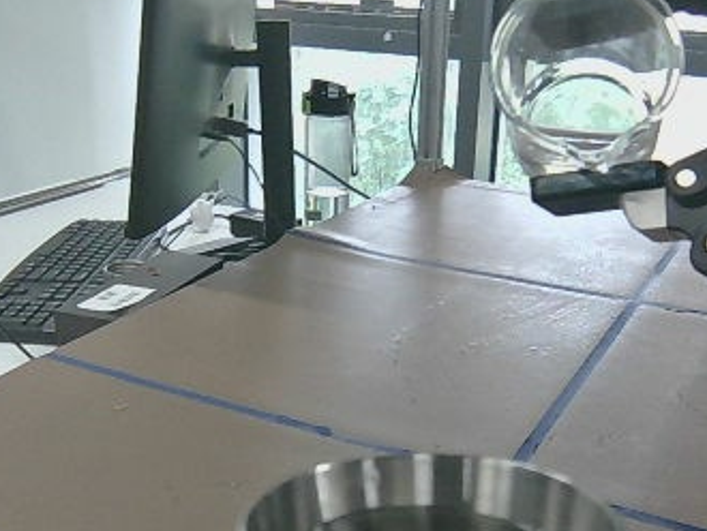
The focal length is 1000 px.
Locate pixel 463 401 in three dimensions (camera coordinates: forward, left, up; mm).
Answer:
(759, -85, -105)

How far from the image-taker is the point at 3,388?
75.4 centimetres

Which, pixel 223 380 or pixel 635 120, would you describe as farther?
pixel 223 380

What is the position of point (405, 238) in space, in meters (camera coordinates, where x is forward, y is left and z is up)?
(1.167, -0.061, 0.031)

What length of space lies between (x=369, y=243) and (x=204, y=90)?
0.822 ft

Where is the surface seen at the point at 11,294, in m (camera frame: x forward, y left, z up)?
(1.180, 0.404, -0.035)

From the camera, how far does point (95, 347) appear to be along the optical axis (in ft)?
2.74

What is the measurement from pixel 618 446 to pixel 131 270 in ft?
2.08

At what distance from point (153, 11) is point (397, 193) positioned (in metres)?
0.52

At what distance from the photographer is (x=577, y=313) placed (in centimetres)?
95.1

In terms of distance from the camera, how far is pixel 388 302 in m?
0.96

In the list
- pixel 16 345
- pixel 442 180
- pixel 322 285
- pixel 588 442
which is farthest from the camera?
pixel 442 180

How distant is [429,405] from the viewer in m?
0.75

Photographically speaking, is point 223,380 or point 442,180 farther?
point 442,180

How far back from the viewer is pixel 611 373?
2.677 feet

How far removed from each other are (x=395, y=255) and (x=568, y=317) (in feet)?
0.77

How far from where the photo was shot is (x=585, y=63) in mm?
282

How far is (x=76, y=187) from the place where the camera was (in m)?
1.72

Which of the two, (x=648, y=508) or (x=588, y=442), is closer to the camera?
(x=648, y=508)

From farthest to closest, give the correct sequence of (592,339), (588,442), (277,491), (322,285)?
(322,285), (592,339), (588,442), (277,491)

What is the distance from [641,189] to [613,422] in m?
0.49

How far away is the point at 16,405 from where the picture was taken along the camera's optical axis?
72.7cm

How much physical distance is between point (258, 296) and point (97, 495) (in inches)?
14.87
